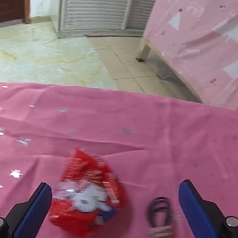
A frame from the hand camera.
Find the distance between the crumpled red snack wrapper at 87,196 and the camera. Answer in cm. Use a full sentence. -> The z-distance from the camera to the crumpled red snack wrapper at 87,196 is 13.3 centimeters.
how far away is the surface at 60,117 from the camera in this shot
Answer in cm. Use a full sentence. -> Along the camera's viewing axis, the surface at 60,117 is 21.1 centimeters out.
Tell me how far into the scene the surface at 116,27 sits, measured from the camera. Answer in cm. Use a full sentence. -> The distance between the lens and the surface at 116,27 is 205.2 centimeters.
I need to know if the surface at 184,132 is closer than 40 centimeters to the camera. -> Yep
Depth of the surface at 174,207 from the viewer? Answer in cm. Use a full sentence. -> In this image, the depth of the surface at 174,207 is roughly 17.0 centimeters.
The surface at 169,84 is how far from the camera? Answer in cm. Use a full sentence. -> The estimated depth of the surface at 169,84 from the camera is 164.2 centimeters.
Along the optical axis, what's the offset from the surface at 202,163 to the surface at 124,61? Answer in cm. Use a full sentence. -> The difference in camera distance, the surface at 124,61 minus the surface at 202,163, is 153.6 centimeters.
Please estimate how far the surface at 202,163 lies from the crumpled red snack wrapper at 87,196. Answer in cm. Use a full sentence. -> The actual distance between the surface at 202,163 and the crumpled red snack wrapper at 87,196 is close to 15.4 centimeters.
